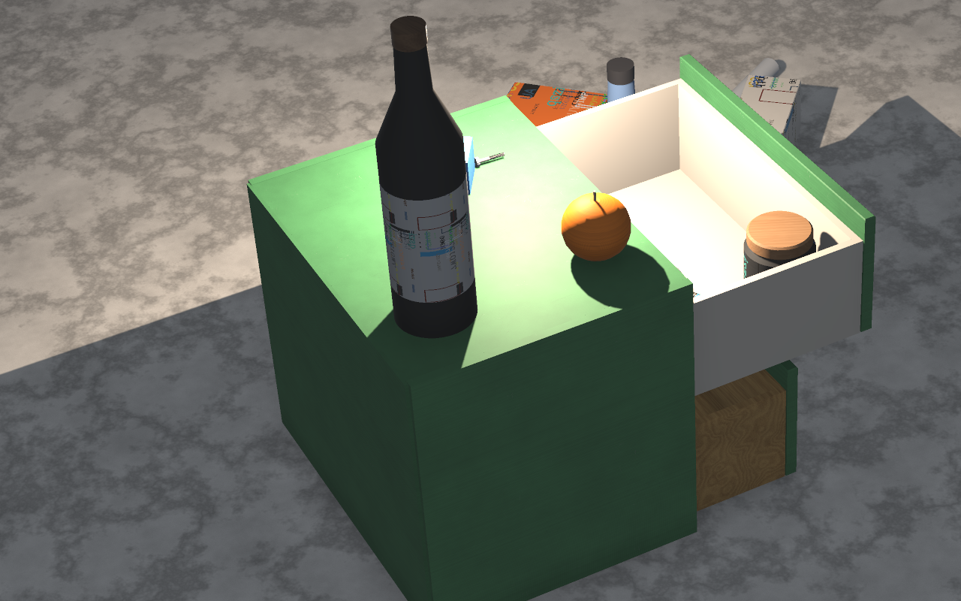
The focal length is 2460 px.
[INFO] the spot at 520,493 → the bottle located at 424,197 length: 0.33 metres.
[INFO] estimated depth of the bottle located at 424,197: 2.10 metres.
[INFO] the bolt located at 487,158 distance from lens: 2.40 metres.
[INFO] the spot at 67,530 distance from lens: 2.48 metres.
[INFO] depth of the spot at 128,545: 2.46 metres.
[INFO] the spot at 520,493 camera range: 2.27 metres.
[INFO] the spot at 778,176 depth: 2.43 metres.
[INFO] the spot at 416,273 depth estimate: 2.15 metres.
